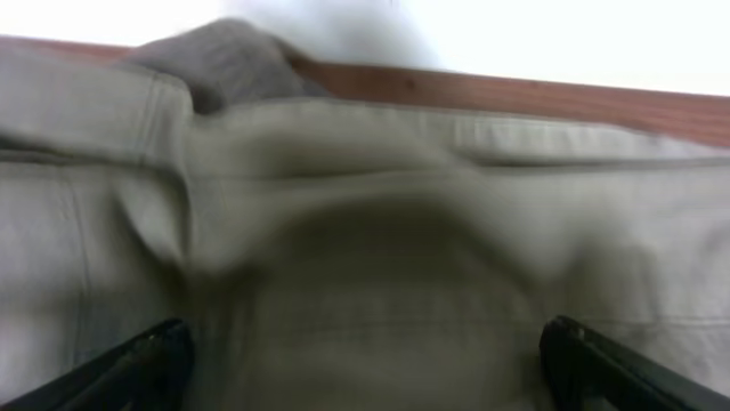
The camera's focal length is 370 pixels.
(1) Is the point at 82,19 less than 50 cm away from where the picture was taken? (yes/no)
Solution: yes
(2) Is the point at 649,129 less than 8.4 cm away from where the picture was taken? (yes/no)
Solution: no
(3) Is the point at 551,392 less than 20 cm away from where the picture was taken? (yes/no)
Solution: yes
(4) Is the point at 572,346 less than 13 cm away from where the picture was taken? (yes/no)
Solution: yes
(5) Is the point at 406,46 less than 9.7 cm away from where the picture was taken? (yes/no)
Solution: no
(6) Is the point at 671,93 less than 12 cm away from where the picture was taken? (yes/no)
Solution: no
